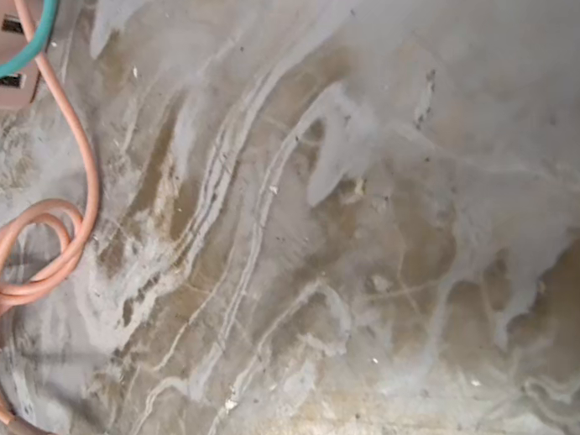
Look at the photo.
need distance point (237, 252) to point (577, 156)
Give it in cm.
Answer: about 9.3 cm
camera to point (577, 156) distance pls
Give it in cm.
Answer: about 12.1 cm
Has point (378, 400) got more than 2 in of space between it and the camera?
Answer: yes
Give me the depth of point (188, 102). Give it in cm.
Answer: about 17.4 cm
